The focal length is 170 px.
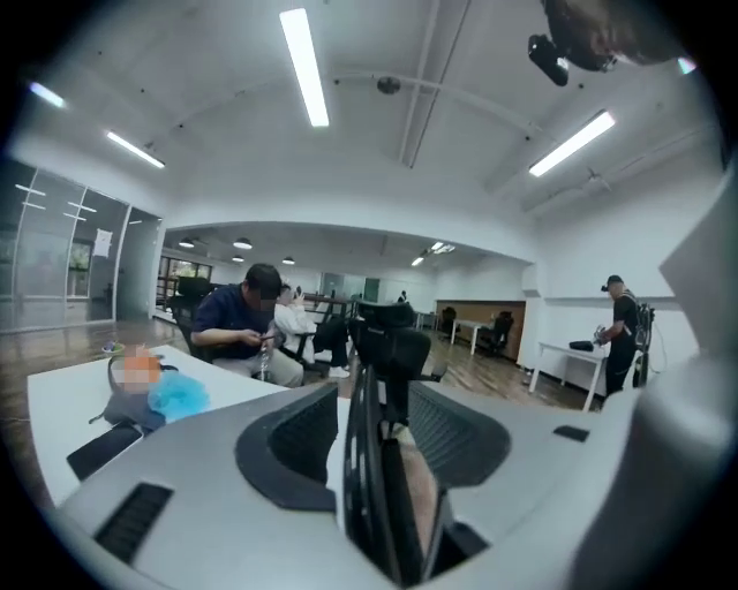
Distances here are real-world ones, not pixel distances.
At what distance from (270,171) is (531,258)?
5384 mm

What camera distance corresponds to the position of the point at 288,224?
2.797 meters

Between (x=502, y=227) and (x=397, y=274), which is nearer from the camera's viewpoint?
(x=502, y=227)

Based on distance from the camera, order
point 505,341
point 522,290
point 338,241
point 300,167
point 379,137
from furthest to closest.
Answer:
1. point 338,241
2. point 505,341
3. point 522,290
4. point 300,167
5. point 379,137

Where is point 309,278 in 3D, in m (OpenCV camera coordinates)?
(-1.907, -0.596, 5.186)

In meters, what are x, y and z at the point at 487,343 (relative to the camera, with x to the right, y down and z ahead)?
(3.035, 1.222, 4.025)

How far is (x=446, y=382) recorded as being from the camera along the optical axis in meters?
2.399

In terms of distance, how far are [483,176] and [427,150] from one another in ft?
3.946

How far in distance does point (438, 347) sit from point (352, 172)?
461.4 cm

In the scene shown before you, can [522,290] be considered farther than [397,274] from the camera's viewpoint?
No

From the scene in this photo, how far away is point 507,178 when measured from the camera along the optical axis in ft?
6.998

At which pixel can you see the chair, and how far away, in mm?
[392,348], 914 mm

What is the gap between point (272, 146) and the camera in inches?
95.86

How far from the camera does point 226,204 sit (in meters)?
2.684

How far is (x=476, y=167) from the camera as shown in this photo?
7.752 feet

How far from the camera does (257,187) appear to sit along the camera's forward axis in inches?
104.58

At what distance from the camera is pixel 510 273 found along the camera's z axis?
371.3 cm

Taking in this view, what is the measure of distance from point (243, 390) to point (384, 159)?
3606mm
